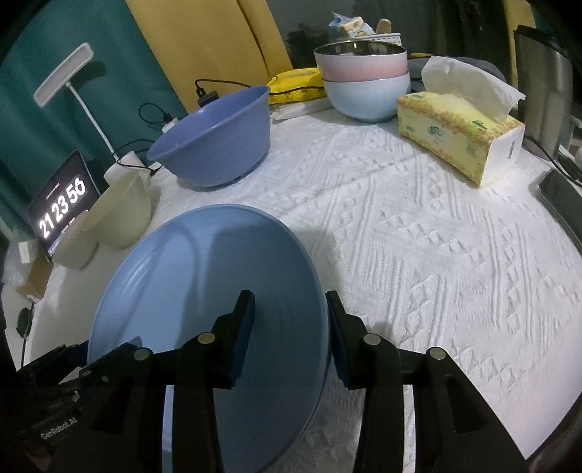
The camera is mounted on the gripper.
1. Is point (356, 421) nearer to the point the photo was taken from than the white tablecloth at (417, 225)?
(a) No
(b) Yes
b
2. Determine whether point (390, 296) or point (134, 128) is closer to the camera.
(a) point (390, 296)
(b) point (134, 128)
a
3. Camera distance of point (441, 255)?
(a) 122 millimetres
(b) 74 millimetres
a
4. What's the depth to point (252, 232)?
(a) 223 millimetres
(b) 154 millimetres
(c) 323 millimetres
b
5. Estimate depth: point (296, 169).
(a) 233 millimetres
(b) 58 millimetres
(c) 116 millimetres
a
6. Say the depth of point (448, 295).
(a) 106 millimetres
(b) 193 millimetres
a
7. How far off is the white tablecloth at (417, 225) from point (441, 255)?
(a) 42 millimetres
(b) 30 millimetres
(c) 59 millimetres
b
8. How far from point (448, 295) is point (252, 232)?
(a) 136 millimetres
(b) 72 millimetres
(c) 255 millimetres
a
